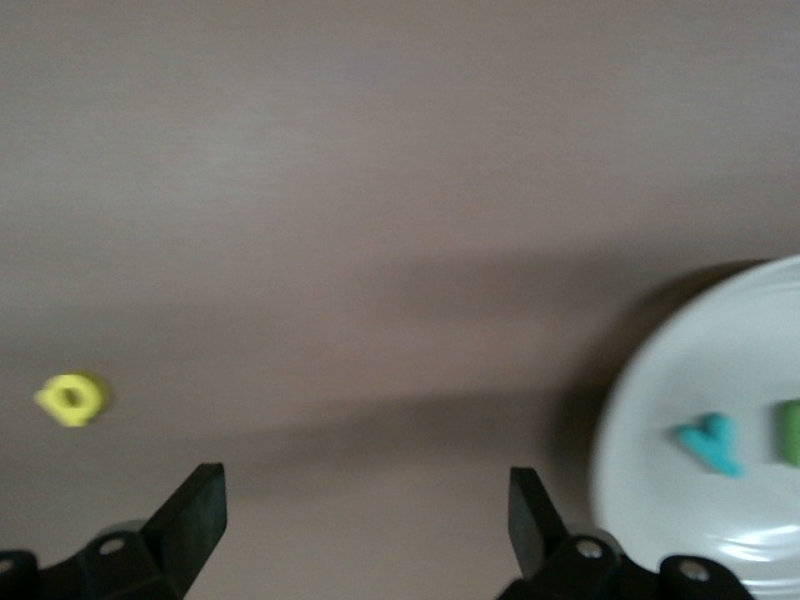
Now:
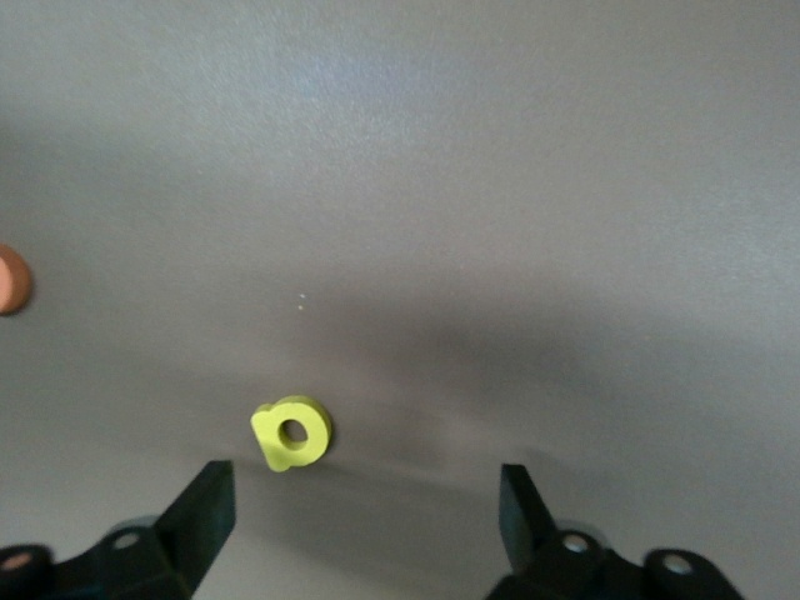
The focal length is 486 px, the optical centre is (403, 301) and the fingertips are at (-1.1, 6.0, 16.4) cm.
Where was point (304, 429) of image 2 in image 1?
[81, 393]
